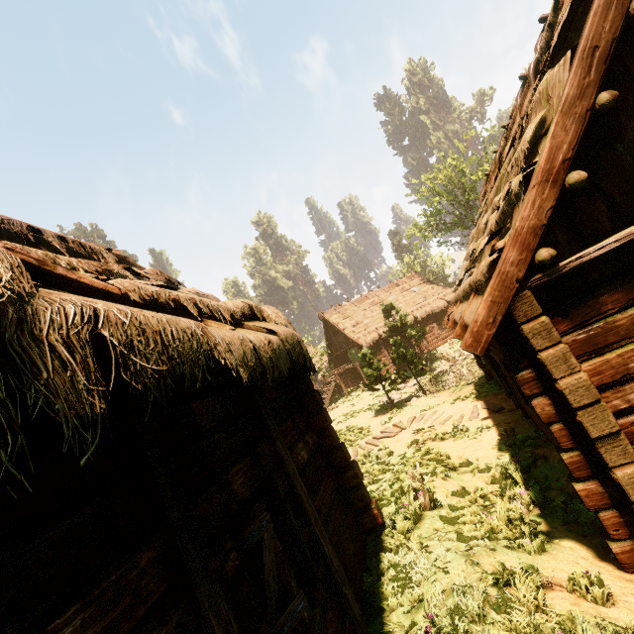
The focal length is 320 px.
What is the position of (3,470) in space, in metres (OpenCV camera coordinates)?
(-1.05, 0.51, 1.06)

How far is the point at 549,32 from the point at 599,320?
5828 mm

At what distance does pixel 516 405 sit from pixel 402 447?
3.92 m

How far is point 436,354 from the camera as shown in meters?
27.4

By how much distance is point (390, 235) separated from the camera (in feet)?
228

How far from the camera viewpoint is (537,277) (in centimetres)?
387

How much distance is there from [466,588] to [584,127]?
535cm

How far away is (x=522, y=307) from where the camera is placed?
154 inches

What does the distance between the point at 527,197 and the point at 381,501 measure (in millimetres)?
6532

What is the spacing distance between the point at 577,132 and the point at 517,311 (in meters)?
2.15

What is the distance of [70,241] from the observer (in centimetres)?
388

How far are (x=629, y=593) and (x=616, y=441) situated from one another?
1.52 metres

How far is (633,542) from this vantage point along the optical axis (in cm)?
372

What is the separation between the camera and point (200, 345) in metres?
2.33

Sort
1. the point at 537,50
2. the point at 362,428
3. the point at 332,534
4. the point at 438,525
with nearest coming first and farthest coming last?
the point at 332,534 → the point at 438,525 → the point at 537,50 → the point at 362,428

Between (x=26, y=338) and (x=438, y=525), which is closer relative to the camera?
(x=26, y=338)

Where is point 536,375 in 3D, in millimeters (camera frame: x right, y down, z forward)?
(2790, 750, 4031)

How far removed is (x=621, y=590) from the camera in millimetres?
3371

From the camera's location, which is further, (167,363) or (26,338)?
(167,363)

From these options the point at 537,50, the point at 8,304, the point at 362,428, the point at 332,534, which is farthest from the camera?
the point at 362,428

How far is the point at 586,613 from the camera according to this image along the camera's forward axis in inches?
116

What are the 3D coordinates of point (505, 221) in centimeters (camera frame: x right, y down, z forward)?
(303, -153, 509)

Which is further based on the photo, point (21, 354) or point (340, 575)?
point (340, 575)
